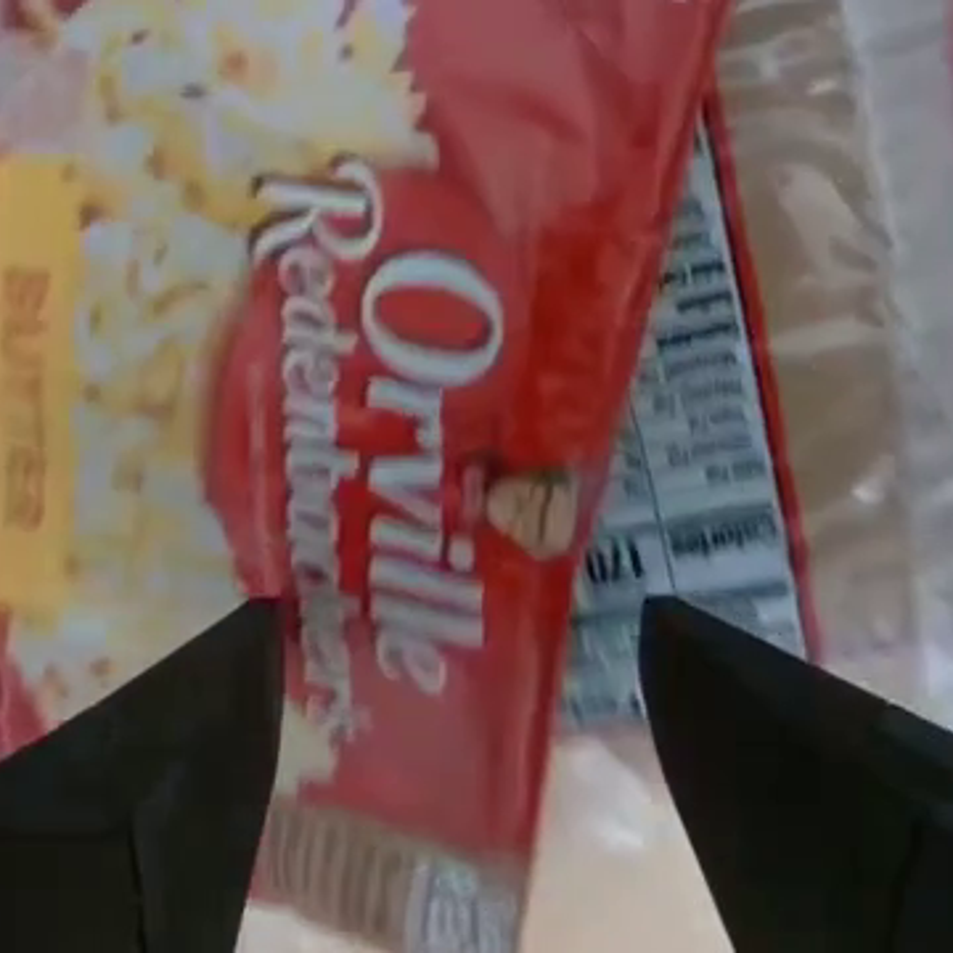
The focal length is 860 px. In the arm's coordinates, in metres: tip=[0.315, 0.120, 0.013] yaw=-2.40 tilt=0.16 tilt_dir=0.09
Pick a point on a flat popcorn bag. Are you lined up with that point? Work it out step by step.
Flat popcorn bag: at (424, 692)
Spot straight below the gripper: (476, 626)
Offset right in the image ~ -0.006 m
Offset up in the image ~ -0.007 m
Image right, in the arm's axes = (cos(yaw), sin(yaw)) = (cos(-2.40), sin(-2.40)) = (-0.737, -0.675)
Image up, in the arm's axes = (-sin(yaw), cos(yaw)) = (0.675, -0.737)
Move = offset right * image right + offset up * image up = -0.006 * (-0.737, -0.675) + (-0.007) * (0.675, -0.737) = (0.000, 0.009) m
New position = tip + move = (0.315, 0.120) + (0.000, 0.009) = (0.315, 0.129) m
Distance to move = sqrt(0.000**2 + 0.009**2) = 0.009 m
Lined up (within 0.02 m)? 0.009 < 0.02, so yes
